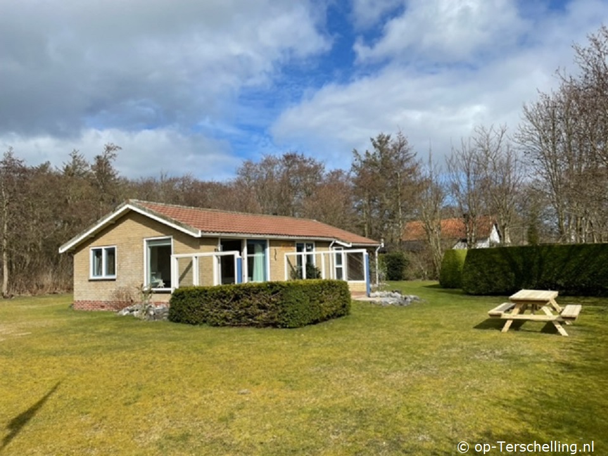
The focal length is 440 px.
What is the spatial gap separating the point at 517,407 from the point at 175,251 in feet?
40.6

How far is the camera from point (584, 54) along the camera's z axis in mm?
15500

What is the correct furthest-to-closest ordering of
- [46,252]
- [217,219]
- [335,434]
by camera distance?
[46,252], [217,219], [335,434]

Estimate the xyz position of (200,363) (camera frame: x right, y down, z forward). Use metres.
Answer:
(-1.72, 2.25, 7.31)

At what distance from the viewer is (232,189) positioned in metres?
36.8

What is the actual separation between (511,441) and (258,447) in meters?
2.23

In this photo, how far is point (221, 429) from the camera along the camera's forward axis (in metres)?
4.40

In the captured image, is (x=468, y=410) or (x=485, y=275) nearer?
(x=468, y=410)

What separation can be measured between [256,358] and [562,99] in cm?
1949

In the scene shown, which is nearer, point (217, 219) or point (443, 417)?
point (443, 417)

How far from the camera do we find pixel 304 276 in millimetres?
18328

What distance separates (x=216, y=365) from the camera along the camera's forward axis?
23.4 ft

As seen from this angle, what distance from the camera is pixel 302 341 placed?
29.7 feet

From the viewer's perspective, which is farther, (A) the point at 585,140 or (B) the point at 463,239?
(B) the point at 463,239

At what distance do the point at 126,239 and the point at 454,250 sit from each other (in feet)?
54.6

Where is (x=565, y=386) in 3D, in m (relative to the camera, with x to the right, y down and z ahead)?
(3.23, 1.95, 5.43)

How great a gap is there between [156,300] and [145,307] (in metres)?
1.67

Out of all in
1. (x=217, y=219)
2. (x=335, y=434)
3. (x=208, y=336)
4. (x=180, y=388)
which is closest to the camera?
(x=335, y=434)

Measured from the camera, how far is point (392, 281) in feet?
100

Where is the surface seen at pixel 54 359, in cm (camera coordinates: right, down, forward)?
(-458, 241, 809)

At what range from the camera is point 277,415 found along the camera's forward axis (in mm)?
4727

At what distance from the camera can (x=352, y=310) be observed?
14.0 meters

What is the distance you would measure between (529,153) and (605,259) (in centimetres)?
851
